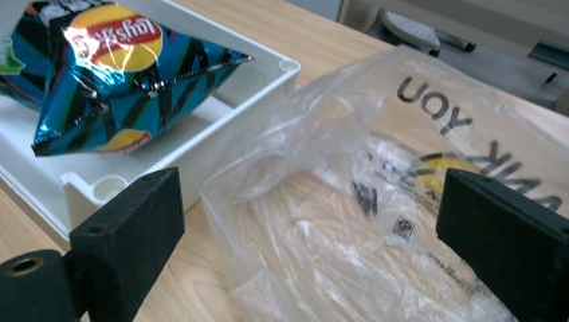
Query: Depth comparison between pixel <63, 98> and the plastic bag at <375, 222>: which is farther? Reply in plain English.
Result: Of pixel <63, 98> and the plastic bag at <375, 222>, the one farther from the camera is the plastic bag at <375, 222>.
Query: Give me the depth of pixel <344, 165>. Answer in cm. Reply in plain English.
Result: The camera sees pixel <344, 165> at a depth of 28.5 cm.
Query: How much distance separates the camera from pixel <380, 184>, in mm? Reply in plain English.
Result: Seen from the camera, pixel <380, 184> lies at a depth of 276 mm.
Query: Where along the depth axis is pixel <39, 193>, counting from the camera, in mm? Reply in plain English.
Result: Pixel <39, 193> is at a depth of 226 mm.
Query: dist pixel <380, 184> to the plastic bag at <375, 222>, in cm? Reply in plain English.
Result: The actual distance between pixel <380, 184> and the plastic bag at <375, 222> is close to 4.2 cm.
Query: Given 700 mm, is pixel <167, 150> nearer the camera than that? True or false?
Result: True
